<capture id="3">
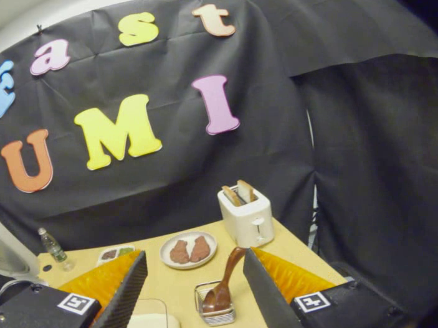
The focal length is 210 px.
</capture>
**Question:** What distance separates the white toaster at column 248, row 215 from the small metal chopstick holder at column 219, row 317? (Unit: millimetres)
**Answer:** About 324 mm.

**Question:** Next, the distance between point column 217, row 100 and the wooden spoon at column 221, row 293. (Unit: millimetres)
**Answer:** Best guess: 847 mm.

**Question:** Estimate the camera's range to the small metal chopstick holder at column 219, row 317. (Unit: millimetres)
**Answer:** The small metal chopstick holder at column 219, row 317 sits about 306 mm away.

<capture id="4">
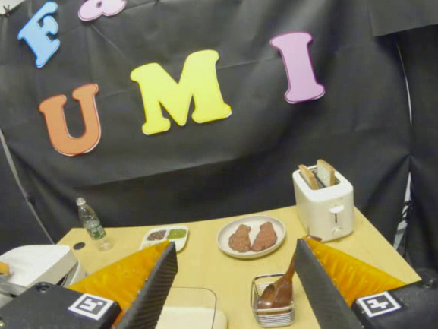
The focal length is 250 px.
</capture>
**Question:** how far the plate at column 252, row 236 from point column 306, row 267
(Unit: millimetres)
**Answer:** roughly 610 mm

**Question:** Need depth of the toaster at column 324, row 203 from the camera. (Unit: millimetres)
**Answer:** Roughly 538 mm from the viewpoint.

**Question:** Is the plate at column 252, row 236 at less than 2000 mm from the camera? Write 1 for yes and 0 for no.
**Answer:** 1

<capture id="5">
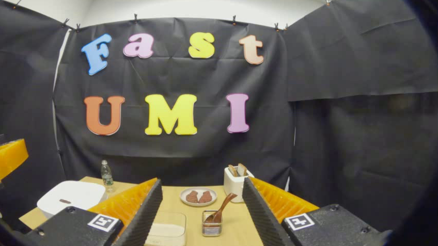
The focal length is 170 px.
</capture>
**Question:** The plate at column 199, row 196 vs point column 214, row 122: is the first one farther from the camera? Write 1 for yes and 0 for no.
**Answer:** 0

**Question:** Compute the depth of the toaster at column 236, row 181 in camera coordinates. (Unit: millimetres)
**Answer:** That's 769 mm.

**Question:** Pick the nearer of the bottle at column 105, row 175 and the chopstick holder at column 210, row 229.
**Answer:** The chopstick holder sits closer.

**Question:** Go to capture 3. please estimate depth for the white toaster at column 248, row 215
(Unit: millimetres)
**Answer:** 545 mm or so.

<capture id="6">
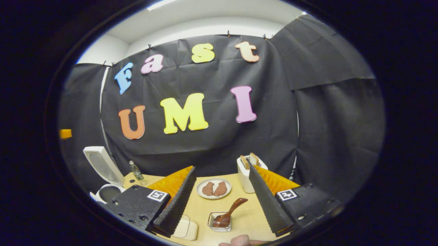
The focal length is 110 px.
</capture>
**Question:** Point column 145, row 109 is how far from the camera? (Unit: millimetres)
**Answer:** Estimated at 753 mm.

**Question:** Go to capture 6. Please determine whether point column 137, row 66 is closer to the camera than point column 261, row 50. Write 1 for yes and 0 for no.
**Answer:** 1

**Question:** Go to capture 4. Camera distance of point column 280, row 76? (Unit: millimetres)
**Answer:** Estimated at 839 mm.

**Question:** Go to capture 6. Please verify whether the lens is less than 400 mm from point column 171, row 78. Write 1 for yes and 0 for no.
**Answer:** 0

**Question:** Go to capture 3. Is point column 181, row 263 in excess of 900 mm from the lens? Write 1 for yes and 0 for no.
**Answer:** 0

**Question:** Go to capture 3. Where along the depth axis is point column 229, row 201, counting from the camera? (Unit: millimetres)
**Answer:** Depth: 631 mm.

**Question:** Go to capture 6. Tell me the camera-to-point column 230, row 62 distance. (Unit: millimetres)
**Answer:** It's about 809 mm away.

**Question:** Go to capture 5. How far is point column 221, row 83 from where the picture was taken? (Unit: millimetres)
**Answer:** The depth is 1183 mm.

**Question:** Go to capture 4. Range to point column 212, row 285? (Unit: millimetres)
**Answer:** Somewhere near 540 mm.

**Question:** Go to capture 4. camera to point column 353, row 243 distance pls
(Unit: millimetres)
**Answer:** 537 mm, roughly.

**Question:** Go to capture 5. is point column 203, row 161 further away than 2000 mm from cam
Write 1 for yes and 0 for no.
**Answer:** 0

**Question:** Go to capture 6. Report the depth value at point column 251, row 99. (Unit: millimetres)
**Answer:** 818 mm.

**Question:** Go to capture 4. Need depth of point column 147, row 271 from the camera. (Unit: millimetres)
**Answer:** It's about 109 mm away.

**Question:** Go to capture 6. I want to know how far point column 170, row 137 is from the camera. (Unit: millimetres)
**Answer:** About 790 mm.

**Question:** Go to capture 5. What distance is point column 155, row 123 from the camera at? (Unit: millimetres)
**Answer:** About 1074 mm from the camera.

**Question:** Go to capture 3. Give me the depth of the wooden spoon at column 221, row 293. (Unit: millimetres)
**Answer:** The wooden spoon at column 221, row 293 sits about 337 mm away.

